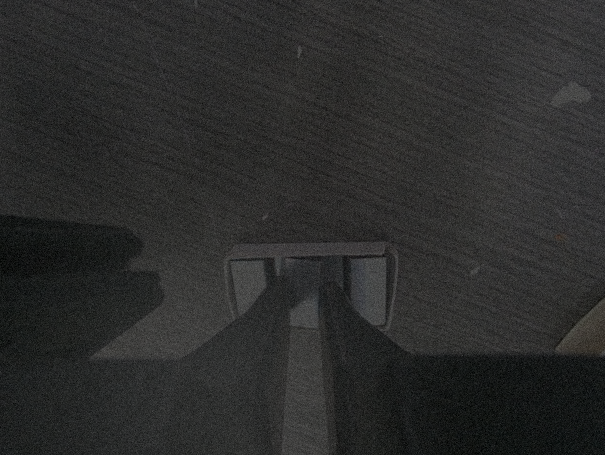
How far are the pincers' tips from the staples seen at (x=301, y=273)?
0.3 inches from the fingertips.

